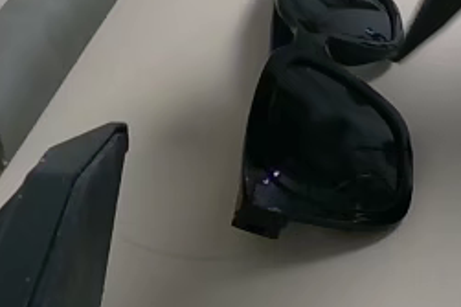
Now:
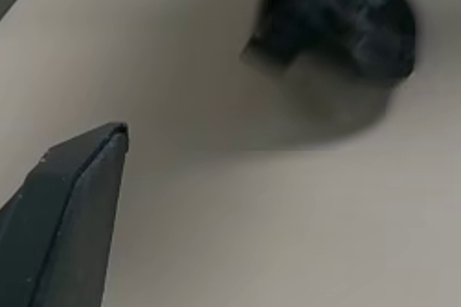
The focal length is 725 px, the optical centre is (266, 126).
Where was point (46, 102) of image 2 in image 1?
hidden
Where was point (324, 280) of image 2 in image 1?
out of view
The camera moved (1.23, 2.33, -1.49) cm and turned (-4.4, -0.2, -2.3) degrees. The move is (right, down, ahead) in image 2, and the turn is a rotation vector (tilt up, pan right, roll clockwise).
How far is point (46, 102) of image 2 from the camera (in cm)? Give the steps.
In image 1: hidden, so can't triangulate
Depth ≈ 23.2 cm
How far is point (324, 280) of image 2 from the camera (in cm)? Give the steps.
In image 1: out of view, so can't triangulate
Depth ≈ 19.0 cm
